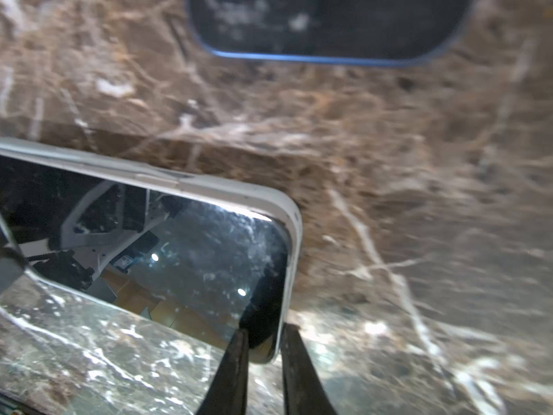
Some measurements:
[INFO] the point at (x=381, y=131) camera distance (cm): 7.1
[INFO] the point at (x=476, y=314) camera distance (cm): 8.8
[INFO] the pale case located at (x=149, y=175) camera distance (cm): 8.6
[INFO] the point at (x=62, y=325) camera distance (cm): 15.9
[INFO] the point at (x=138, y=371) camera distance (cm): 15.9
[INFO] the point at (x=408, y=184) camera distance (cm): 7.5
